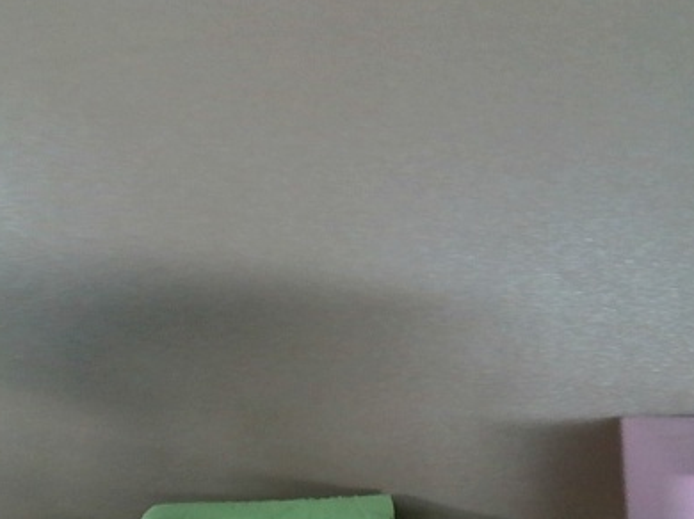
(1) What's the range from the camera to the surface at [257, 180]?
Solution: 18.3 centimetres
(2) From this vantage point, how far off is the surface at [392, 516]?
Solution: 15.4 centimetres
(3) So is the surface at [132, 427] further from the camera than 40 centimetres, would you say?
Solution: no
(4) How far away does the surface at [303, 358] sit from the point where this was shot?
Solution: 17.8 centimetres
